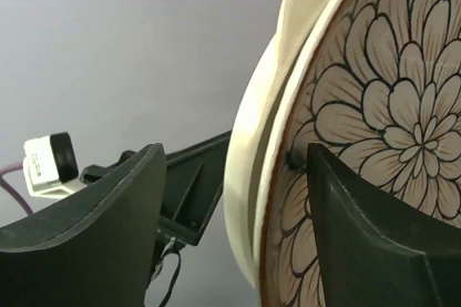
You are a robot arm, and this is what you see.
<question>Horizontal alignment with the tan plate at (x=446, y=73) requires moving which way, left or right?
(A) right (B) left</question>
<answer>(A) right</answer>
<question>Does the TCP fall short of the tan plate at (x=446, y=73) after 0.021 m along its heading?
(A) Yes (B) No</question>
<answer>(A) Yes</answer>
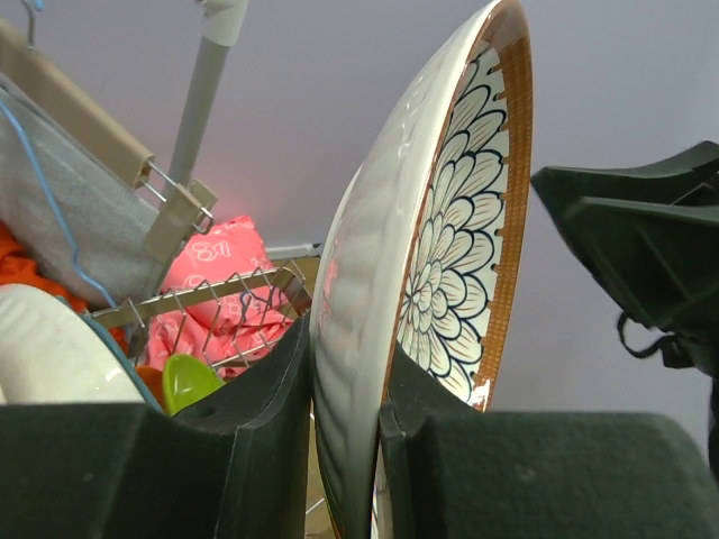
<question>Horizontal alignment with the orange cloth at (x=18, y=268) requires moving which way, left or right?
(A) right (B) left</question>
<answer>(B) left</answer>
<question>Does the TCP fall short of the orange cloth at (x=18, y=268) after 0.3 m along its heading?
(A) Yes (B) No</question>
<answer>(B) No</answer>
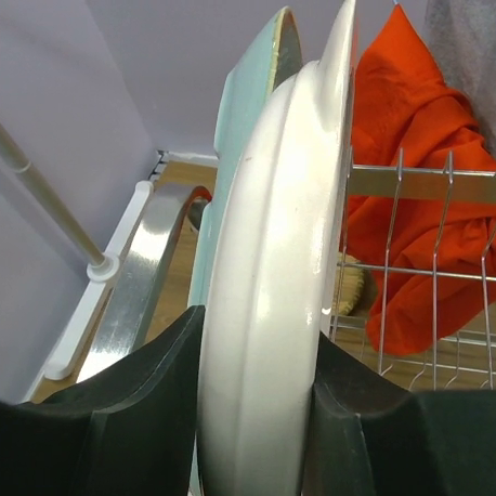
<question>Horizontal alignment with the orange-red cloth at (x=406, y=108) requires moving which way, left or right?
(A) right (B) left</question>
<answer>(A) right</answer>
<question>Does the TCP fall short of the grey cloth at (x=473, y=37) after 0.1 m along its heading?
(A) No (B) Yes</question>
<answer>(B) Yes</answer>
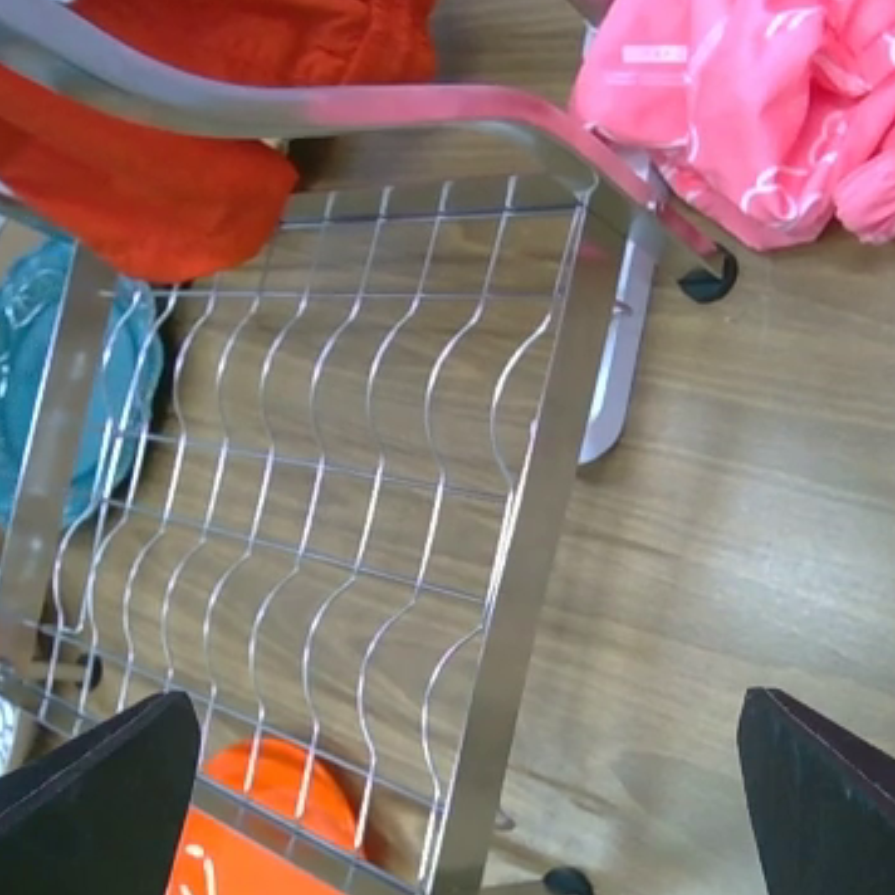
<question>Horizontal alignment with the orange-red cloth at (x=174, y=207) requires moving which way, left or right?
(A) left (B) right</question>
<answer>(A) left</answer>
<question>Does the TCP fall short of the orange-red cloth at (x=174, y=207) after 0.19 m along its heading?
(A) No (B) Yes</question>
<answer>(B) Yes</answer>
